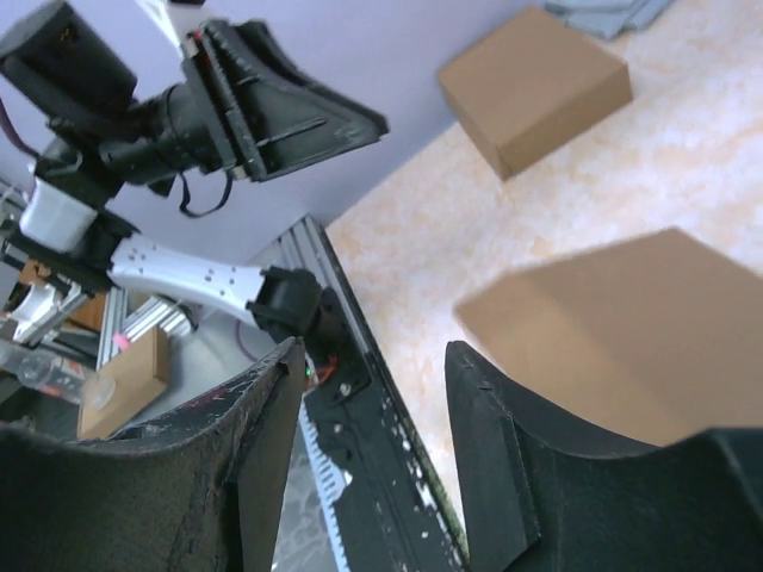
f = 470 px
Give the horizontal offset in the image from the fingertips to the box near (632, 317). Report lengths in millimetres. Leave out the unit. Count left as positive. -185
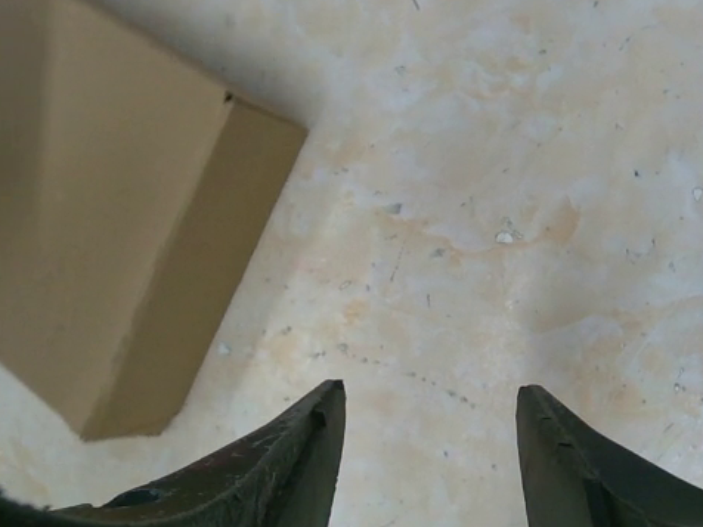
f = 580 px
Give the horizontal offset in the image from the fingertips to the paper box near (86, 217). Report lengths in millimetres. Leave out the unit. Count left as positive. 165
